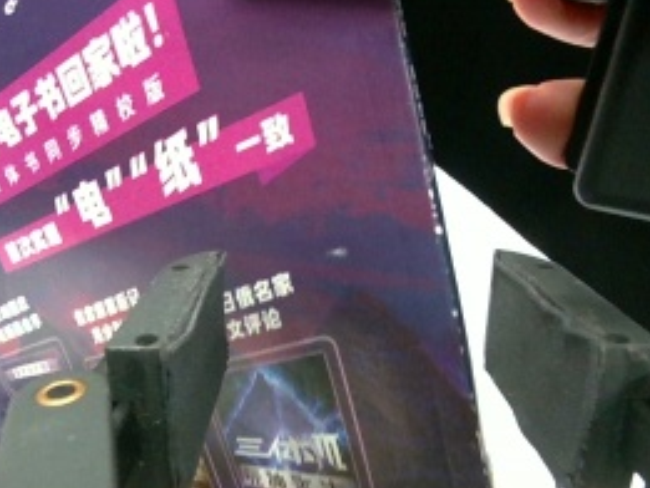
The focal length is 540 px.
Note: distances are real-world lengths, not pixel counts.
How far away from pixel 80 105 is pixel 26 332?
0.226ft

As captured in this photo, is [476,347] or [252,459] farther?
[476,347]

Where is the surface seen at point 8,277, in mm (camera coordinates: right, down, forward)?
(-85, 9, 143)

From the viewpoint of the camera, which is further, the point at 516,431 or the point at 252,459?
the point at 516,431

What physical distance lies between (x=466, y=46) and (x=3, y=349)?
3.646 ft

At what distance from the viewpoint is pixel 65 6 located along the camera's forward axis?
111 millimetres

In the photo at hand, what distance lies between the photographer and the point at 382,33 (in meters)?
0.090

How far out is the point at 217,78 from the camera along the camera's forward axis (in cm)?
10.4

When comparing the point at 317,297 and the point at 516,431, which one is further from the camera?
the point at 516,431

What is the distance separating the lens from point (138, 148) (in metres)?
0.116

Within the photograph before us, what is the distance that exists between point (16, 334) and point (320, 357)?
0.092 m

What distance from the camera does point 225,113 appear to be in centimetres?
10.6

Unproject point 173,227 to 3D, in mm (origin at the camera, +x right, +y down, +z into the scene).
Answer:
(-34, -4, 119)

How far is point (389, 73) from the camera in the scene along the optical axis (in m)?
0.092

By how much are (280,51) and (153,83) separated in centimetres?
3.0

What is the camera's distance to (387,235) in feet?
0.332

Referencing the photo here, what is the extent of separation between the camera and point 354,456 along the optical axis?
0.390 feet

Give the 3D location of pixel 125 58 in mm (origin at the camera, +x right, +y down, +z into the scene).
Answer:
(-41, -38, 110)

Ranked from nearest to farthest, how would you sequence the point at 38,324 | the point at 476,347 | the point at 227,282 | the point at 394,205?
the point at 394,205 → the point at 227,282 → the point at 38,324 → the point at 476,347

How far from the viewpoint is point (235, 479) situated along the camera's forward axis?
13.4cm

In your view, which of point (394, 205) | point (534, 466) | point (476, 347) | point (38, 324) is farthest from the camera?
point (476, 347)

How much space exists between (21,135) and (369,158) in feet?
0.280

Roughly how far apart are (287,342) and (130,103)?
2.39 inches
